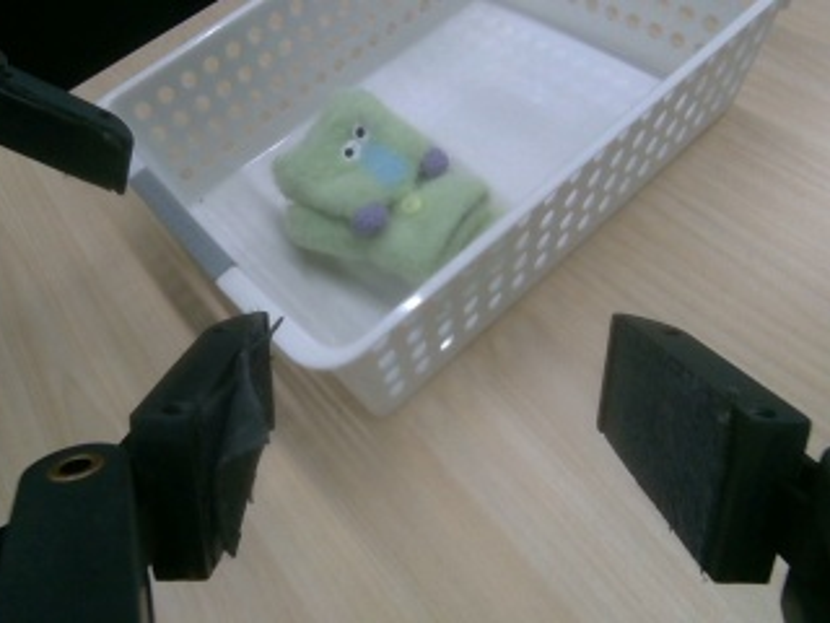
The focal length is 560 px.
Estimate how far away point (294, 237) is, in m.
0.292
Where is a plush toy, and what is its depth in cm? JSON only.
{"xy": [392, 211], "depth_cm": 27.2}
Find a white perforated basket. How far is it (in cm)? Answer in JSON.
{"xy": [564, 92], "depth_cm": 33.6}
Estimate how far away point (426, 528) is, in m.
0.233
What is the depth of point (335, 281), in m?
0.302
